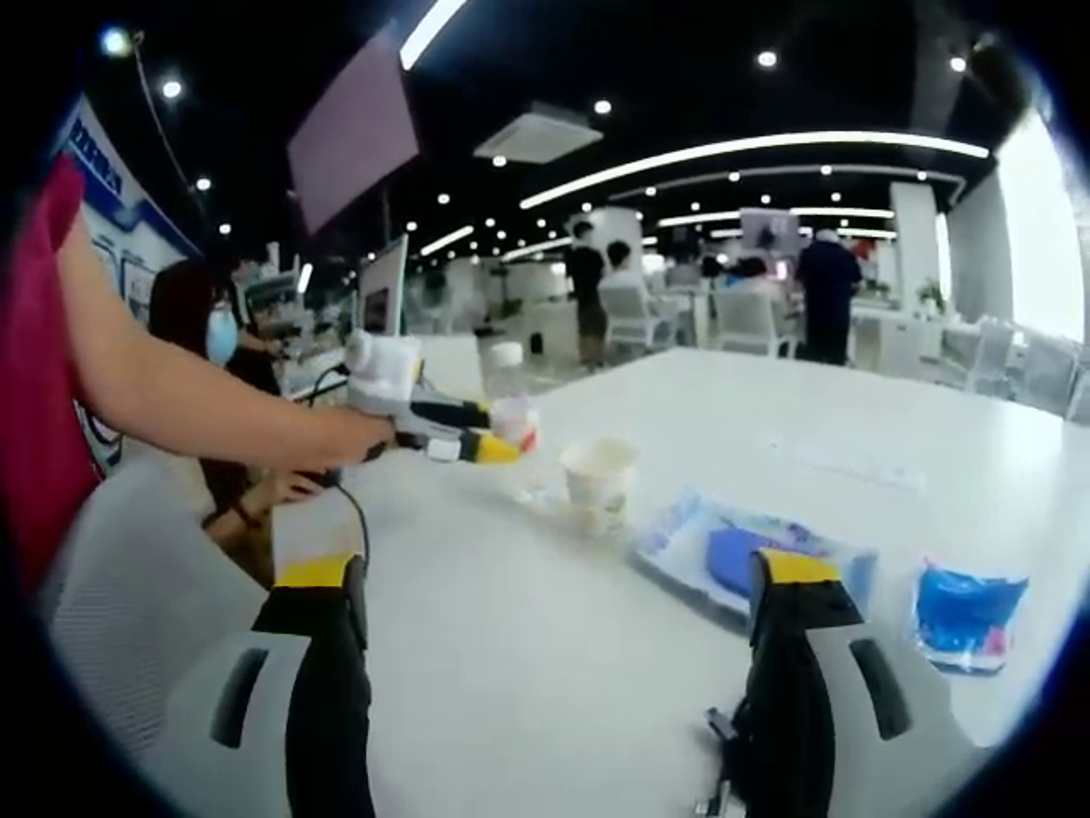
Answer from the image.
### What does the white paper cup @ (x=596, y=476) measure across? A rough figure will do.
That'd be about 6 cm.

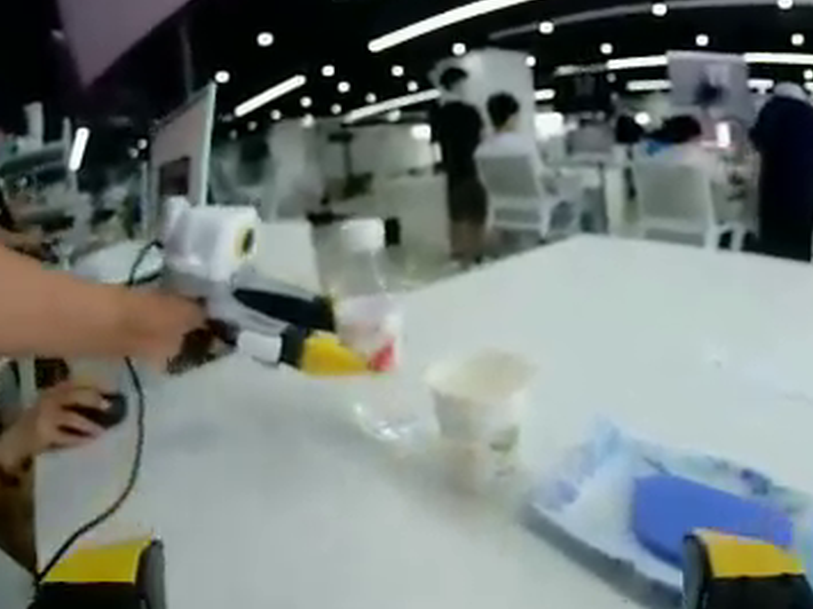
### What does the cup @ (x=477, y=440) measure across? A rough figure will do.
That'd be about 6 cm.

